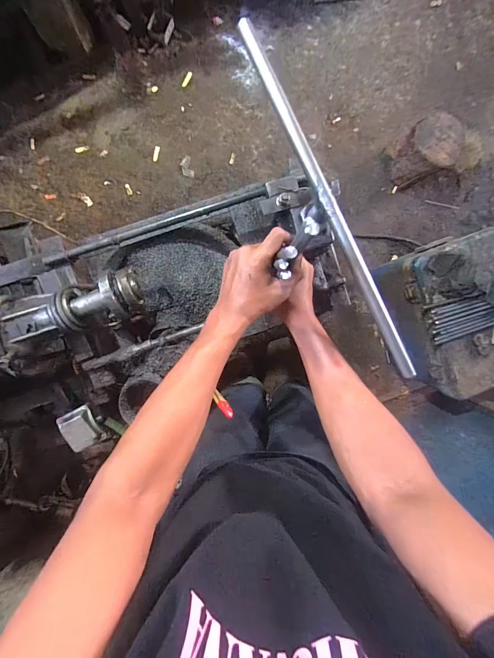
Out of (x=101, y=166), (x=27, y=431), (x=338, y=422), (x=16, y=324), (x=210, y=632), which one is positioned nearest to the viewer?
(x=210, y=632)

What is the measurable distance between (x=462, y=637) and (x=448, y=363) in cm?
97.1

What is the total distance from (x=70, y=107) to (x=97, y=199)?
14.32 inches

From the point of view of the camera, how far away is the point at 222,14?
1218 millimetres

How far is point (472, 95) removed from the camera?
1.347 metres

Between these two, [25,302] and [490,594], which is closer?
[490,594]

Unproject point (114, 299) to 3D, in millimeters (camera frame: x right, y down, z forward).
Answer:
(-219, -48, 509)

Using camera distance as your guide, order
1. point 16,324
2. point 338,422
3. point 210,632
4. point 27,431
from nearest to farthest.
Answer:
point 210,632
point 338,422
point 16,324
point 27,431

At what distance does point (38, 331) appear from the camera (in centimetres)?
51.7

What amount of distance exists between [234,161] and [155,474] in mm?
1269

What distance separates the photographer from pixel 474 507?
0.760 m

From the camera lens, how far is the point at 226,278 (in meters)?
0.404

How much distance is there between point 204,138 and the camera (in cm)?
125.3

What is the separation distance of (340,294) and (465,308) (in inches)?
24.64

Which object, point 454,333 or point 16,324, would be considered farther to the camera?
point 454,333

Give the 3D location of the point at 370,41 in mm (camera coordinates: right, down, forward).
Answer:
(509, -1185, 1268)

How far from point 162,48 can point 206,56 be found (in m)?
0.171

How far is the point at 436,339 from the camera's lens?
39.48 inches

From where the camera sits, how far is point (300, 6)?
1.252 m

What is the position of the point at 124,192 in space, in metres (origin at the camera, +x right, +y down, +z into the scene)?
(-0.491, -0.549, 1.233)

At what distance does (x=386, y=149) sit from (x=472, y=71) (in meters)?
0.550

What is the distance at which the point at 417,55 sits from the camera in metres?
1.300

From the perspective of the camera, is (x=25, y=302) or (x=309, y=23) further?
(x=309, y=23)
